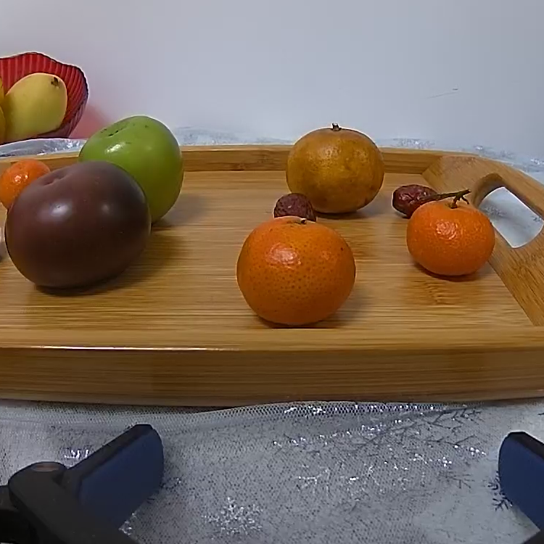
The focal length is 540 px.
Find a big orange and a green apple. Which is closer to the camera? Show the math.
Big orange: at (296, 267), depth ≈ 18.5 cm
Green apple: at (139, 143), depth ≈ 25.2 cm
Depths: 18.5 < 25.2
Answer: big orange
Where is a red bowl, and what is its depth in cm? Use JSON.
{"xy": [14, 67], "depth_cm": 57.7}
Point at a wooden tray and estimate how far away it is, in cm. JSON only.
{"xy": [497, 339], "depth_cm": 16.4}
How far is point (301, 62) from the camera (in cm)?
66.0
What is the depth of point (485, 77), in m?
0.672
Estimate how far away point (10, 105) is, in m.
0.471
